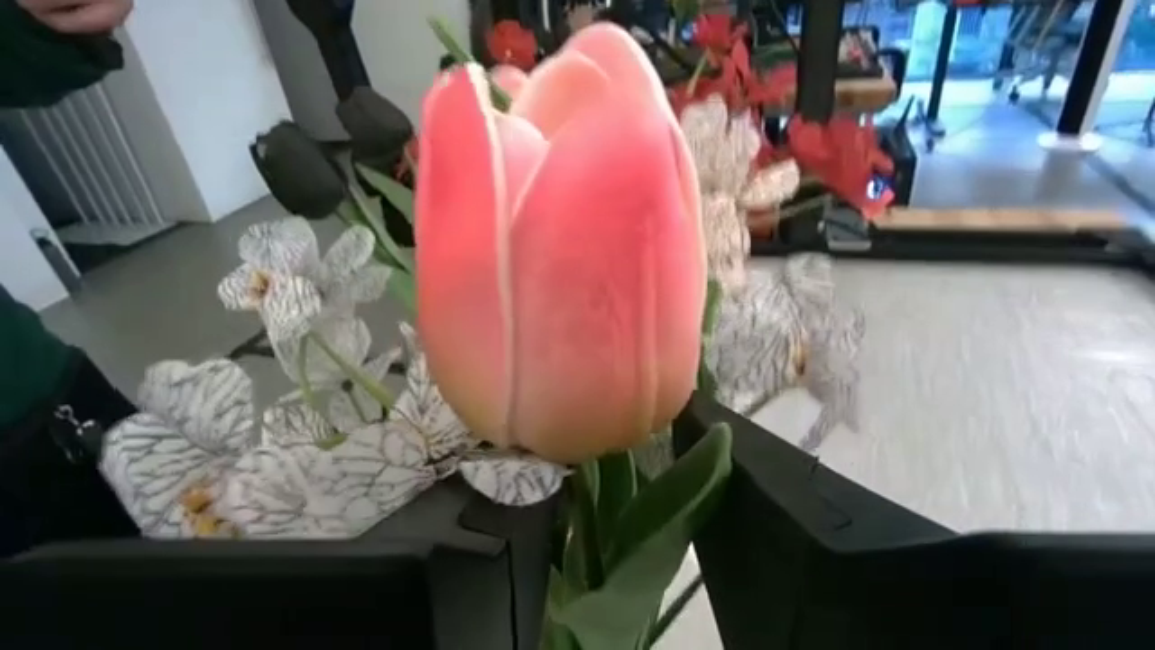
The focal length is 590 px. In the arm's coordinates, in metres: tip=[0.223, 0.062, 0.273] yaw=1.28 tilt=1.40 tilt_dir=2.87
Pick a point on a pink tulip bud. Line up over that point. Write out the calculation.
Pink tulip bud: pixel (560, 244)
Where the gripper would land: (633, 421)
Error right in the picture ≈ -0.008 m
Error up in the picture ≈ -0.016 m (measured in the arm's xy plane; from this camera angle, the point appears above the landing spot)
Picture right, in the arm's axes = (cos(yaw), sin(yaw)) = (cos(1.28), sin(1.28)) = (0.287, 0.958)
Picture up, in the arm's axes = (-sin(yaw), cos(yaw)) = (-0.958, 0.287)
Move = error right · picture right + error up · picture up = -0.008 · (0.287, 0.958) + (-0.016) · (-0.958, 0.287) = (0.013, -0.012) m
Goal = tip + move = (0.223, 0.062) + (0.013, -0.012) = (0.236, 0.050) m
Distance to move = √(0.013² + (-0.012)²) = 0.018 m
Lined up before moving (within 0.02 m)? 0.018 < 0.02, so yes
